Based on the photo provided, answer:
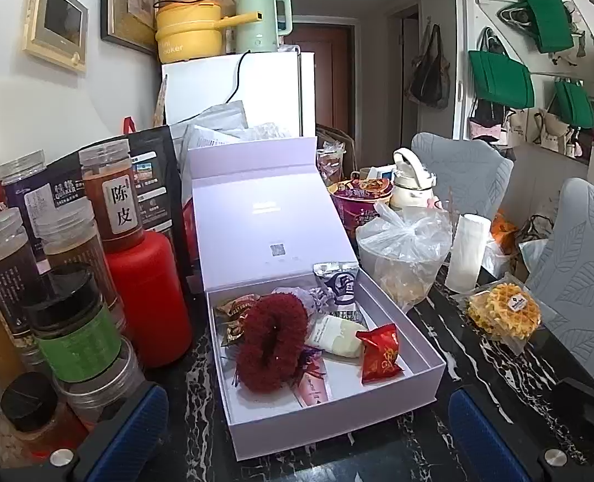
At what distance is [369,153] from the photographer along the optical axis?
12.391 feet

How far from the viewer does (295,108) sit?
1112 millimetres

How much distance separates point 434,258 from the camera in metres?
0.45

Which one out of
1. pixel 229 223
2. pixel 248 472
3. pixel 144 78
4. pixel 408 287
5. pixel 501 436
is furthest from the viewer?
pixel 144 78

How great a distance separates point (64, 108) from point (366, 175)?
0.78m

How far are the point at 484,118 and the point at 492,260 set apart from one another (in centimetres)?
88.2

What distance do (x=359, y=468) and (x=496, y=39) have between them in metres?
2.38

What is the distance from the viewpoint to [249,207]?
53.3cm

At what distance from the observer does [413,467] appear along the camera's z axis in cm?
25.1

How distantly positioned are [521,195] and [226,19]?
220.2 centimetres

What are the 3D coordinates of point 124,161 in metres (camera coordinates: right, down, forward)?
(-0.182, -0.089, 0.322)

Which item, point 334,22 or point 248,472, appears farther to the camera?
point 334,22

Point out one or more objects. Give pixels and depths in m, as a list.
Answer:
- pale tube (337,337): 0.393 m
- bagged waffle (505,312): 0.386 m
- open lilac box (339,409): 0.276 m
- bagged tub (403,255): 0.450 m
- fluffy dark red scrunchie (270,340): 0.338 m
- red snack packet (379,354): 0.346 m

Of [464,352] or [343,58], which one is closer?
[464,352]

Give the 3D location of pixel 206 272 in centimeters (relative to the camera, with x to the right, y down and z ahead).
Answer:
(-12.4, 4.2, 45.4)

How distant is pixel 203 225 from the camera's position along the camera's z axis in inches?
19.78

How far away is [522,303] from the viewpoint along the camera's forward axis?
0.39 metres

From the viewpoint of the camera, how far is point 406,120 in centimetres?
300.2
